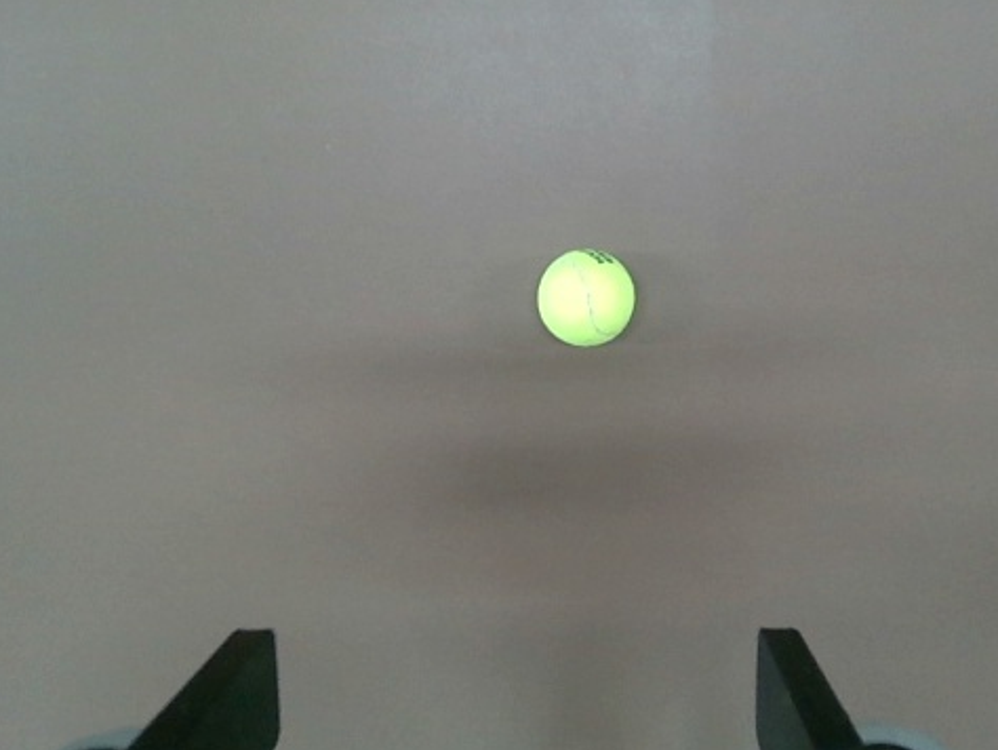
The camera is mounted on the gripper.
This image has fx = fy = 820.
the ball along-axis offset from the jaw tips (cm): 37.4
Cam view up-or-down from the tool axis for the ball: up
